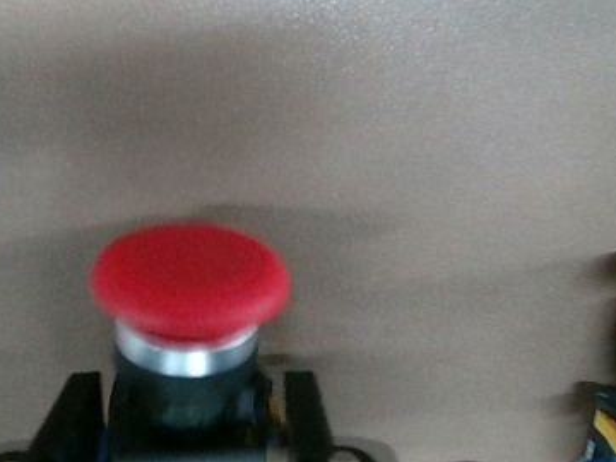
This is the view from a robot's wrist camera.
How far does the camera sit from the spot at pixel (26,255)?
(A) 150 millimeters
(B) 100 millimeters
A
How far is the spot at pixel (71,207) from me, looking through this camera?
(A) 68 millimeters
(B) 148 millimeters
B
Depth estimate for the spot at pixel (213,168), please.
(A) 1520 millimeters
(B) 149 millimeters
(C) 323 millimeters
(D) 700 millimeters
B
